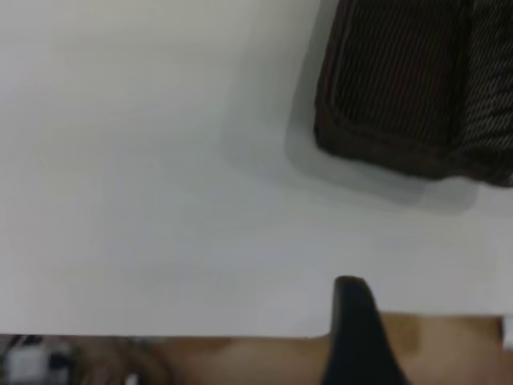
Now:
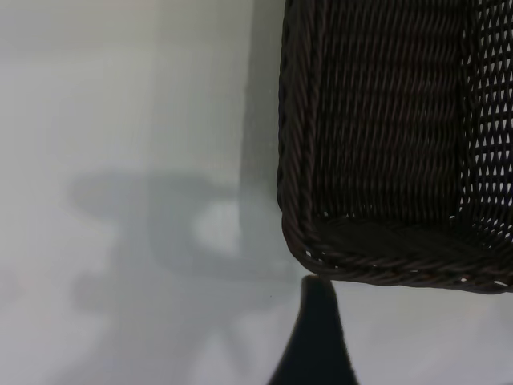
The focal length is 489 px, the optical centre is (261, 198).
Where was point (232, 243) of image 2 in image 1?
[276, 162]
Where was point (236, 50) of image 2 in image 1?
[299, 40]
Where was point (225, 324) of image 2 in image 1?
[262, 217]
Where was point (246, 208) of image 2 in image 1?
[290, 140]
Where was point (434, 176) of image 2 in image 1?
[432, 140]
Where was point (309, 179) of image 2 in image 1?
[336, 78]
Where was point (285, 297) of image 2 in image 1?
[310, 208]
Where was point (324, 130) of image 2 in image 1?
[353, 95]
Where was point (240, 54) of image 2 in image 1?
[300, 44]
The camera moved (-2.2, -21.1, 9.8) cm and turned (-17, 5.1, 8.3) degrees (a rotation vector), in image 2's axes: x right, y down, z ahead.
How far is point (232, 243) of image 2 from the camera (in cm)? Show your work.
In image 1: (276, 162)
Lens distortion: small
With the camera's turn undone = (276, 162) rotated by (17, -5.1, -8.3) degrees = (215, 10)
Parallax in y = 10 - 243 = -233 px
Pixels from centre = 10 - 198 = -188 px
Depth = (focal length · move down - pixels from centre · move ahead) / parallax = (489 · (-21.1) - (-188) · 9.8) / (-233) = (-10317.9 - (-1842.4)) / (-233) = -8475.5 / (-233) = 36.4 cm
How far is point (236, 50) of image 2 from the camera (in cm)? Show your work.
In image 1: (299, 40)
Lens distortion: small
With the camera's turn undone = (299, 40) rotated by (17, -5.1, -8.3) degrees = (219, -144)
Parallax in y = -144 - 50 = -194 px
Pixels from centre = -144 - 198 = -342 px
Depth = (focal length · move down - pixels from centre · move ahead) / parallax = (489 · (-21.1) - (-342) · 9.8) / (-194) = (-10317.9 - (-3351.6)) / (-194) = -6966.3 / (-194) = 35.9 cm
